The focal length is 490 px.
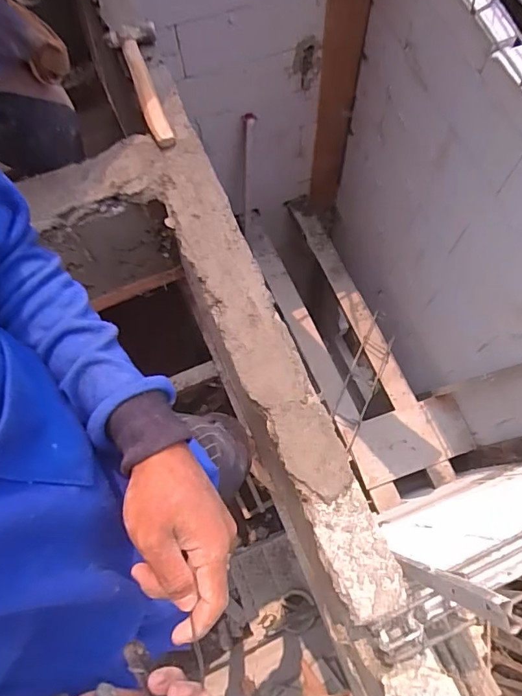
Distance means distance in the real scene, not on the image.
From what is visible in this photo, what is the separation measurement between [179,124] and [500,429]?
1.64 m

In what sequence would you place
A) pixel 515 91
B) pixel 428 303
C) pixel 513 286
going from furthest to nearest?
pixel 428 303 > pixel 513 286 > pixel 515 91

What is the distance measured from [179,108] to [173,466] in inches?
34.36

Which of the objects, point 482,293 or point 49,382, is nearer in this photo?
point 49,382

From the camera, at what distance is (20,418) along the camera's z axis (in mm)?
298

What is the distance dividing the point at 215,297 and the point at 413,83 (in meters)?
1.18

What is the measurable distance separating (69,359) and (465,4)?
1.39m

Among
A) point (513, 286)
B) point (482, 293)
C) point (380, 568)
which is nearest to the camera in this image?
point (380, 568)

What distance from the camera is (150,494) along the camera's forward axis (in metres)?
0.33

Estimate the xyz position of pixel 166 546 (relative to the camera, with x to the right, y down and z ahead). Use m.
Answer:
(-0.062, 0.134, 0.324)

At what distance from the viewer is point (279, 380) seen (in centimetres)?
82.2

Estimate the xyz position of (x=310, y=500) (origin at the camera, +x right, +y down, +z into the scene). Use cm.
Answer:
(8.1, 24.7, 77.0)

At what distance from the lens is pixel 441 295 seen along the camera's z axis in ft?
6.33

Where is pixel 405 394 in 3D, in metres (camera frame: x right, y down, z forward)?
(0.676, 0.222, 2.222)

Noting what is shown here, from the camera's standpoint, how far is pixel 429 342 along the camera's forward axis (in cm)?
208.8

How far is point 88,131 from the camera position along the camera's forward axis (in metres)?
1.67

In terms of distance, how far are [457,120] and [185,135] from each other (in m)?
0.93

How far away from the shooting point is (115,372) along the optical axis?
36.7 cm

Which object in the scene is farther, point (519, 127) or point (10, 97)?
point (519, 127)

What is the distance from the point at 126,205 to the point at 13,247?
64.1cm

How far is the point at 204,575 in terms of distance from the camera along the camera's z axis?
1.061 ft

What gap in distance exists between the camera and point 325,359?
90.38 inches

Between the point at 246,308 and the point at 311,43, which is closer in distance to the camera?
the point at 246,308
